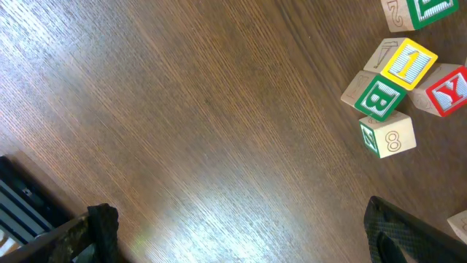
Seen from the gripper's frame, the fingertips reach the green block at <381, 97> by moving 12 centimeters to the right, 1 centimeter up and 11 centimeters forward.
The gripper-frame move from the fingertips to the yellow block at <411, 62> is 13 centimeters to the right, 4 centimeters up and 11 centimeters forward.
With the gripper as reference, the pale wooden block at <388, 135> sits to the right.
In the pointing direction, the distance still to close between the jaws and the pale wooden block at <388, 135> is 11 centimeters.
